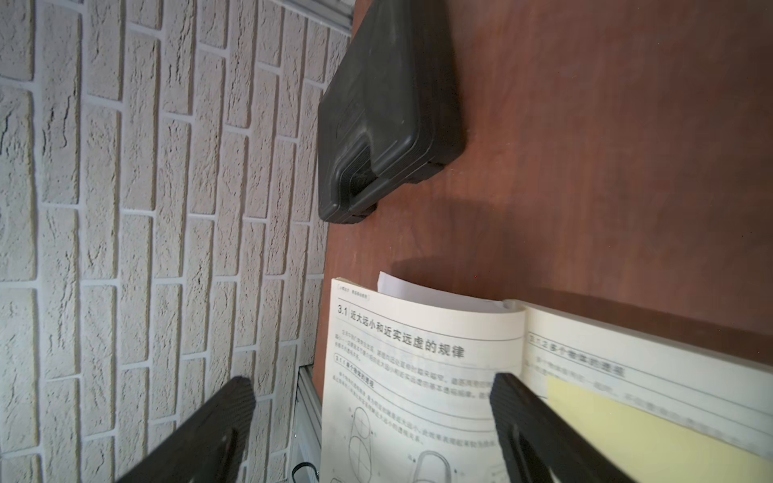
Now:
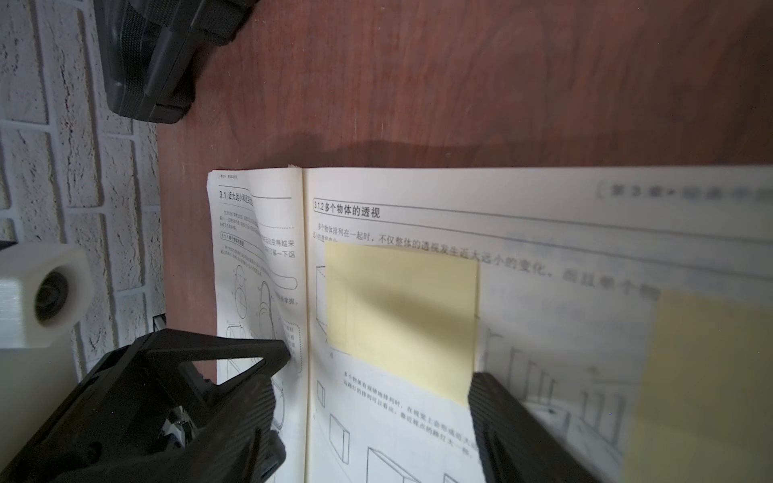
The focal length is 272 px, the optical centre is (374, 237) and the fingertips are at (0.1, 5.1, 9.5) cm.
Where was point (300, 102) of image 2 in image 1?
[500, 240]
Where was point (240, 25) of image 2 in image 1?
[434, 170]
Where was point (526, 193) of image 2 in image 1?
out of view
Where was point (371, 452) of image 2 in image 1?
out of view
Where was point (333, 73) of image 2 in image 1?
[542, 227]
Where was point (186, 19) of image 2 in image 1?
[404, 174]
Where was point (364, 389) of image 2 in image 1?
out of view
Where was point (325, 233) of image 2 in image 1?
[548, 369]
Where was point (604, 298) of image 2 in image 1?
out of view
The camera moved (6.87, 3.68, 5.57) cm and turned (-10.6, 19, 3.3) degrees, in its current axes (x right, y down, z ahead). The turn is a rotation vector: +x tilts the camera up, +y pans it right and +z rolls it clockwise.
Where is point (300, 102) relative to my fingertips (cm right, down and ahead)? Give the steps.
In image 1: (500, 240)
Lens distortion: small
Corrected for the turn = (500, 240) rotated by (10.6, -19, -3.3) degrees = (401, 186)
Parallax in x = 401 - 300 = 101 px
Pixels from centre = 401 - 374 = 27 px
Depth = (focal length * move right - pixels from centre * move ahead) / parallax = (272 * 6.87 - 27 * 5.57) / 101 = (1868.64 - 150.39) / 101 = 1718.25 / 101 = 17.0 cm
Right of the camera ≈ -4.6 cm
Down from the camera ≈ -7.9 cm
Offset = (right, down, depth) - fingertips = (-4.6, -7.9, 17.0) - (0.1, 5.1, 9.5) = (-4.7, -13.0, 7.5) cm
Between the fingers? no
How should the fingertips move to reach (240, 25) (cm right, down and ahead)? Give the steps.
In image 1: (434, 170)
Lens distortion: small
Corrected for the turn = (434, 170) rotated by (10.6, -19, -3.3) degrees = (338, 114)
Parallax in x = 338 - 240 = 98 px
Pixels from centre = 338 - 374 = -36 px
Depth = (focal length * move right - pixels from centre * move ahead) / parallax = (272 * 6.87 - (-36) * 5.57) / 98 = (1868.64 - (-200.52)) / 98 = 2069.16 / 98 = 21.1 cm
Right of the camera ≈ -10.4 cm
Down from the camera ≈ -15.4 cm
Offset = (right, down, depth) - fingertips = (-10.4, -15.4, 21.1) - (0.1, 5.1, 9.5) = (-10.5, -20.5, 11.6) cm
Between the fingers? no
